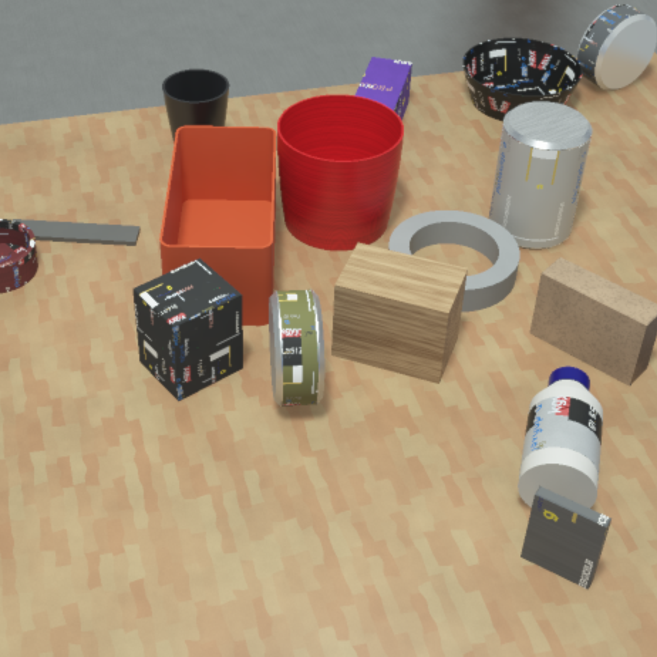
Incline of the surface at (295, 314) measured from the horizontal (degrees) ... 13 deg
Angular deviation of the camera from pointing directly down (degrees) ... 49 deg
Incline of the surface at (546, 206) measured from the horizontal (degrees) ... 90 deg
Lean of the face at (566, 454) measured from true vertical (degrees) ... 87 deg
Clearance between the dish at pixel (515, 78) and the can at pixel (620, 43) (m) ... 0.005 metres
